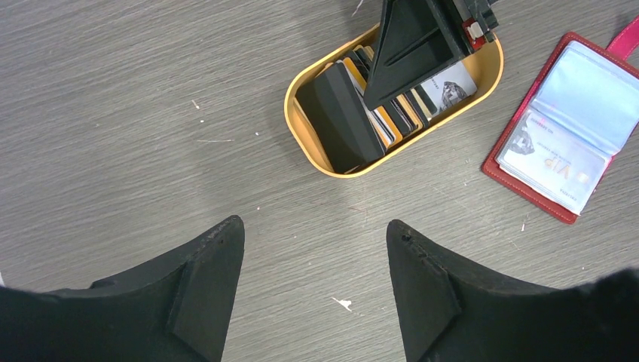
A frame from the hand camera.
how far is it the spot at pixel <319, 154> to the spot at pixel <194, 308>
1: 0.51 m 2: 0.22 m 3: 0.79 m 4: 0.33 m
-> 2
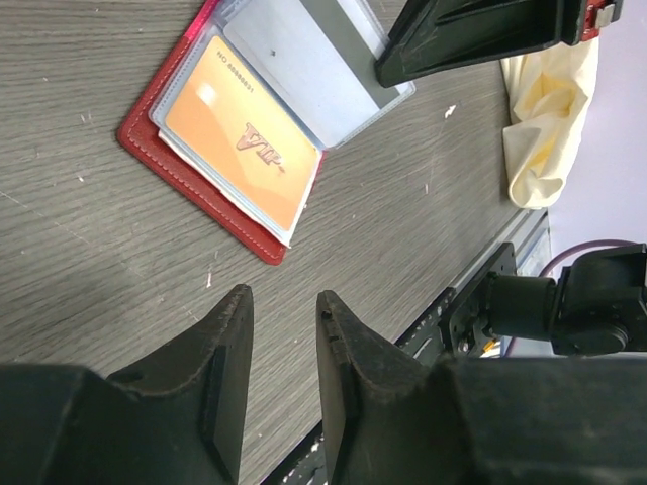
how far is it the spot at pixel <274, 409> to the spot at pixel <569, 88>
1: 0.48 m 2: 0.05 m 3: 0.10 m 4: 0.22 m
-> 1
